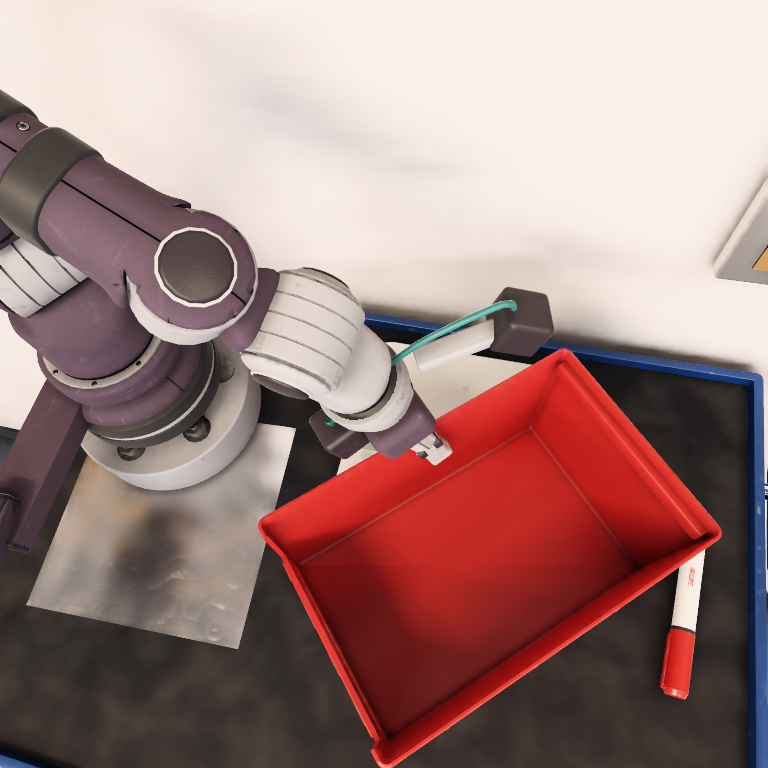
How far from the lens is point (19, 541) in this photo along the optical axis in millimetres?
455

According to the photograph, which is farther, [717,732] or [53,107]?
[53,107]

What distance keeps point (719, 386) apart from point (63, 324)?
554 mm

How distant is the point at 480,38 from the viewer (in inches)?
14.11

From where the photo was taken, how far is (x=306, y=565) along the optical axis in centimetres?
48.0

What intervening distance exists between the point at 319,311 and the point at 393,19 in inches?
8.90

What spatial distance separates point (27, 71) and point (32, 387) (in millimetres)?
924

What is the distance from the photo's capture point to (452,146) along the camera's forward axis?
0.435 m

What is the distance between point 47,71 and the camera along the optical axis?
1.519 ft

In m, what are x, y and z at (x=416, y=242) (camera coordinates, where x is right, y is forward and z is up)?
(0.028, 0.540, 0.122)

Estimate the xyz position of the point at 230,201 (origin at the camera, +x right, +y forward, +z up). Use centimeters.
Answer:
(-13.5, 55.1, 16.1)

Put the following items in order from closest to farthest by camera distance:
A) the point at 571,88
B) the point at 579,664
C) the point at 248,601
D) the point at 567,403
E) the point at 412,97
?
the point at 571,88
the point at 412,97
the point at 567,403
the point at 579,664
the point at 248,601

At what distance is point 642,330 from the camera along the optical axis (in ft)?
1.892

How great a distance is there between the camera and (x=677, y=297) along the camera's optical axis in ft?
1.715

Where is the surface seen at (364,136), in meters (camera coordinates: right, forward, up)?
(-0.014, 0.446, 0.177)

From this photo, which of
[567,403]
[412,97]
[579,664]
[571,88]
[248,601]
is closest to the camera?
[571,88]

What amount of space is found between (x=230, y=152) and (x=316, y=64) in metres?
0.124

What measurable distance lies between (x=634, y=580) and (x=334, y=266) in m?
0.376

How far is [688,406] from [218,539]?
44.6 centimetres

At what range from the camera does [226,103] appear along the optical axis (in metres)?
0.449

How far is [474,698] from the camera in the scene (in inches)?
13.62

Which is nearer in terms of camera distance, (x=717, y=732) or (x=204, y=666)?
(x=717, y=732)

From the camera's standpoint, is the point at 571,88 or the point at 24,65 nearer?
the point at 571,88
